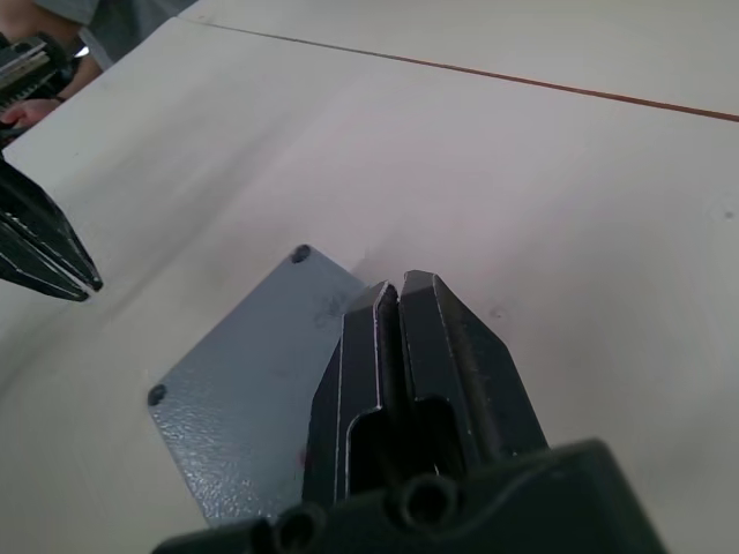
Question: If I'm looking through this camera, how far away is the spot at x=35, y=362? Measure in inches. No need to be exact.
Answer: Approx. 9 inches.

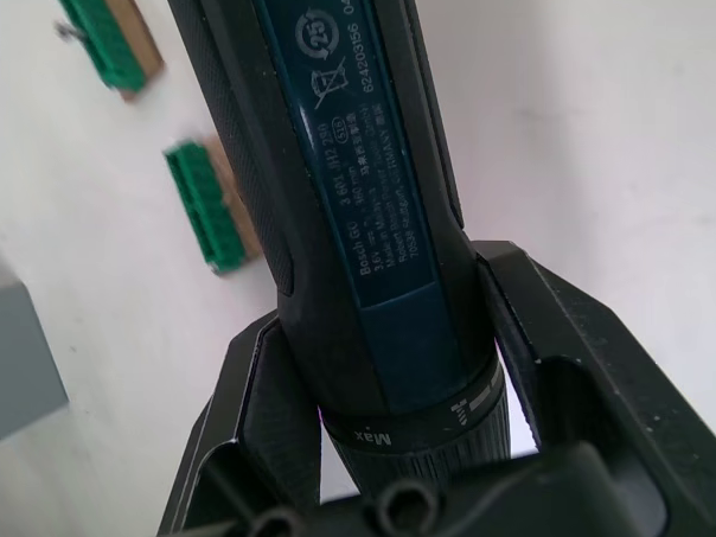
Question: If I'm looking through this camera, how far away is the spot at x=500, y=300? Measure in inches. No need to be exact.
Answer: Approx. 3 inches.

